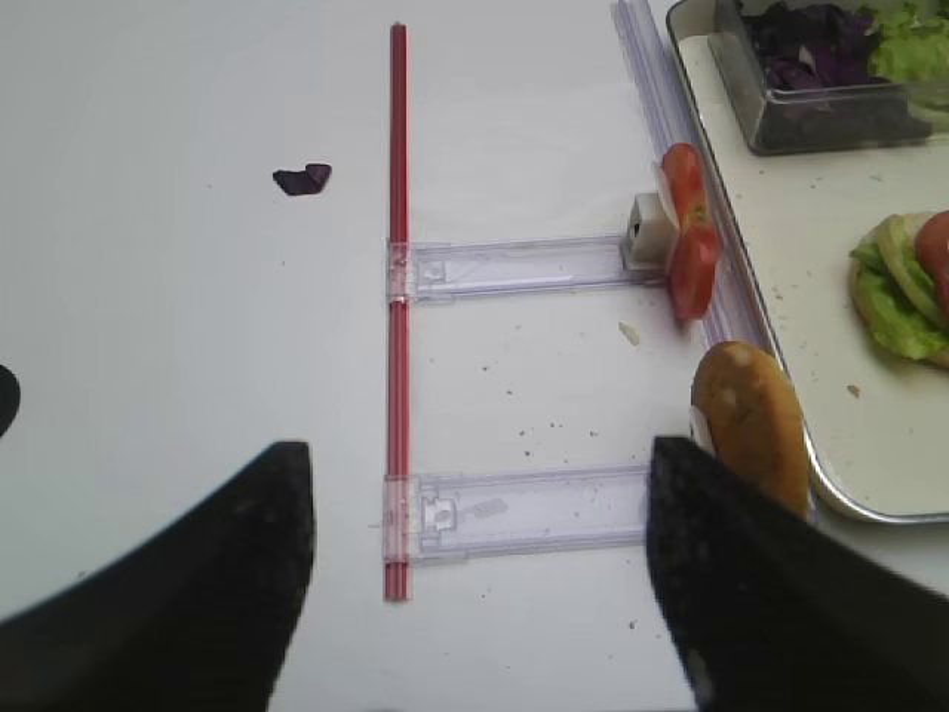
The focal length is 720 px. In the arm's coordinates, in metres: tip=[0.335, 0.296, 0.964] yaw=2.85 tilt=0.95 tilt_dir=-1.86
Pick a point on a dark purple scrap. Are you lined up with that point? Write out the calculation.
Dark purple scrap: at (307, 181)
Going straight down, the gripper lands at: (475, 671)
Error right in the image ≈ -0.101 m
Error up in the image ≈ 0.277 m
Image right, in the arm's axes = (cos(yaw), sin(yaw)) = (cos(2.85), sin(2.85)) = (-0.958, 0.287)
Image up, in the arm's axes = (-sin(yaw), cos(yaw)) = (-0.287, -0.958)
Move = error right × image right + error up × image up = -0.101 × (-0.958, 0.287) + 0.277 × (-0.287, -0.958) = (0.017, -0.294) m
Goal = tip + move = (0.335, 0.296) + (0.017, -0.294) = (0.352, 0.002) m
Length of the move = √(0.017² + (-0.294)²) = 0.294 m
Lined up (within 0.02 m)? 0.294 ≥ 0.02, so no
